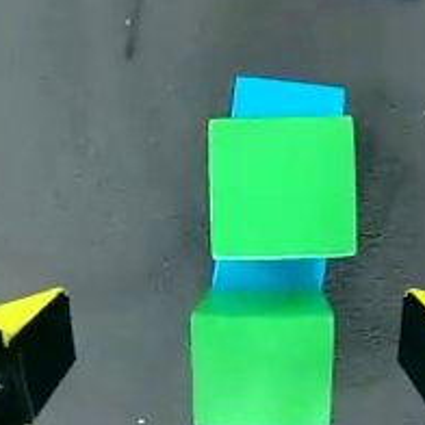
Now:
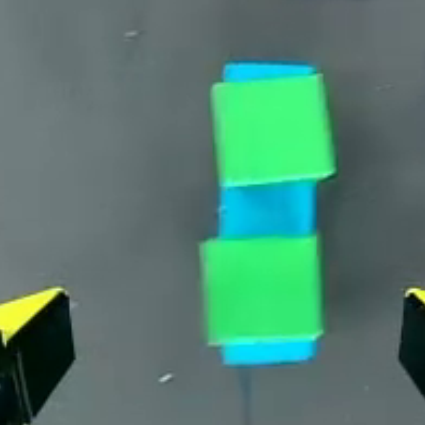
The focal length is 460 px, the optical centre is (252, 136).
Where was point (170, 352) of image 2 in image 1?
[148, 395]
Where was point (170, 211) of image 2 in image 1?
[159, 234]
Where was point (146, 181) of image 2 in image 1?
[134, 197]
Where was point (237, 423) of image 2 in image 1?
out of view
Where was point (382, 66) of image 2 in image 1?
[424, 80]
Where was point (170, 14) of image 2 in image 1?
out of view
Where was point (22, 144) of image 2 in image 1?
out of view
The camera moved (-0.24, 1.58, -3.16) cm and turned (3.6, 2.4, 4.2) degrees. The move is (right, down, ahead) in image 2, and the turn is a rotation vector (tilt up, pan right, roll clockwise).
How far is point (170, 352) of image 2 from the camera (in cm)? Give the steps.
Same point in image 1: (148, 395)
Lens distortion: too large to triangulate
Estimated depth ≈ 17.0 cm
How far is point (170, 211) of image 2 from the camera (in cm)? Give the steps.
Same point in image 1: (159, 234)
Lens distortion: small
Without the rotation = (159, 234) rotated by (-3.6, -2.4, -4.2) degrees = (146, 273)
Shift in y = 273 - 211 = 62 px
Pixels from centre = 273 - 136 = 137 px
Depth = (focal length · move down - pixels from centre · move ahead) / shift = (460 · 1.58 - 137 · (-3.16)) / 62 = (726.8 - (-432.92)) / 62 = 1159.72 / 62 = 18.7 cm
